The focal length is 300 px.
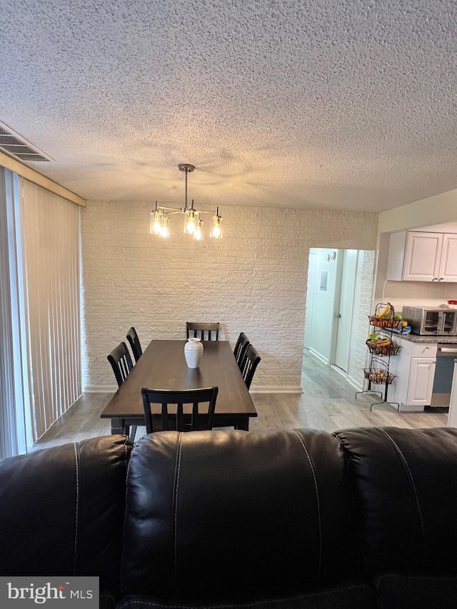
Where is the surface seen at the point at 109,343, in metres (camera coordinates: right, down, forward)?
(-1.49, 0.48, 3.76)

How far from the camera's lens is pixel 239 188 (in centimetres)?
287

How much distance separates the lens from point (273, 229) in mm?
3787

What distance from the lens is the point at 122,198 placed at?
137 inches

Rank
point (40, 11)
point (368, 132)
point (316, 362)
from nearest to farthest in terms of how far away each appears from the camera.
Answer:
1. point (40, 11)
2. point (368, 132)
3. point (316, 362)

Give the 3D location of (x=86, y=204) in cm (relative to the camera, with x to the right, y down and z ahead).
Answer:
(-169, -119, 356)

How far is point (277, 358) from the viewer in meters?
3.95

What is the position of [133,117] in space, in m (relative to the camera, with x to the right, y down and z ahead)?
(-0.49, -0.96, 1.53)

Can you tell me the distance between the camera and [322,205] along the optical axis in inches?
140

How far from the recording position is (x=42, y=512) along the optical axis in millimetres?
854

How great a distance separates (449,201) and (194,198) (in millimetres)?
2500

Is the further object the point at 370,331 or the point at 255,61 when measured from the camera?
the point at 370,331

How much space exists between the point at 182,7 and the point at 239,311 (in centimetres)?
316

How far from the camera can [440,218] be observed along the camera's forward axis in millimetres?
2824

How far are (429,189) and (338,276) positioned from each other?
7.89 feet

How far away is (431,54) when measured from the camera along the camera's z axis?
103cm

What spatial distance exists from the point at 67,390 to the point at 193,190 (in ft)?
8.31

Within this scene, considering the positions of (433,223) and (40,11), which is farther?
(433,223)

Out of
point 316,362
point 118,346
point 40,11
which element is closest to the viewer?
point 40,11

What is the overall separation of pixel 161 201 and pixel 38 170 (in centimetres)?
137

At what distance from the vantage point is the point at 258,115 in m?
1.48

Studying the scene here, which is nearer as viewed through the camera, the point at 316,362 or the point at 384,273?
the point at 384,273

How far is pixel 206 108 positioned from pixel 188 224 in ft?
2.62
